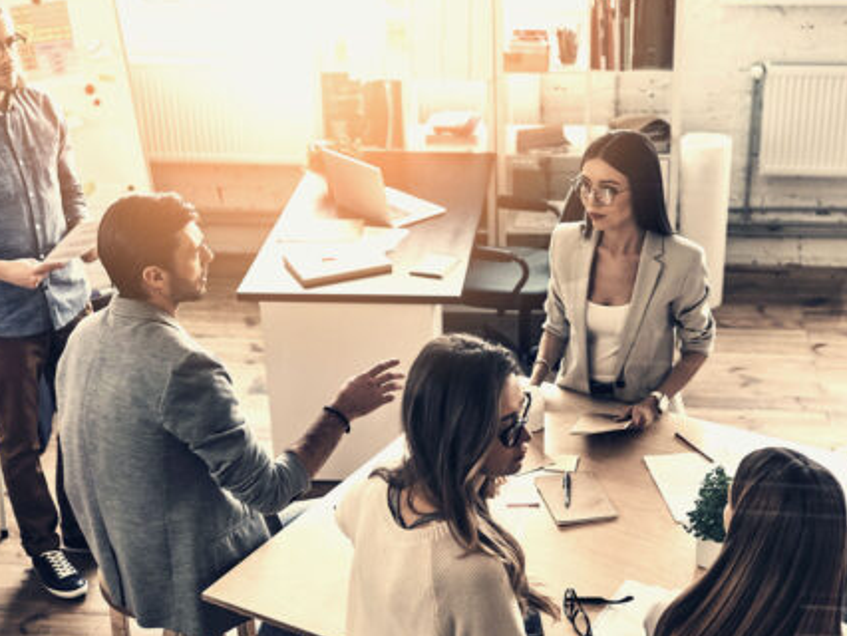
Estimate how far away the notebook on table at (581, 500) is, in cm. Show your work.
Edges: (540, 500), (612, 501)
Real size ≈ 15.6 cm
Apparent size = √((612 - 540)² + (501 - 500)²) = 72 px
Focal length ≈ 1210 px
Distance from the camera = focal length · real size / apparent size = 1210 · 15.6 / 72 = 262.2 cm
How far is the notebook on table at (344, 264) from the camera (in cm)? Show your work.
Edges: (284, 266), (392, 266)
Real size ≈ 35.6 cm
Apparent size = 392 - 284 = 108 px
Distance from the camera = focal length · real size / apparent size = 1210 · 35.6 / 108 = 398.9 cm
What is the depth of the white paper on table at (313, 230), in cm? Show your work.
Edges: (272, 231), (365, 229)
Real size ≈ 33.5 cm
Apparent size = √((365 - 272)² + (231 - 229)²) = 93 px
Distance from the camera = focal length · real size / apparent size = 1210 · 33.5 / 93 = 435.9 cm
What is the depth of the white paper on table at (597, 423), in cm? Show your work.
Edges: (572, 426), (631, 423)
Real size ≈ 14.1 cm
Apparent size = √((631 - 572)² + (426 - 423)²) = 59 px
Distance from the camera = focal length · real size / apparent size = 1210 · 14.1 / 59 = 289.2 cm
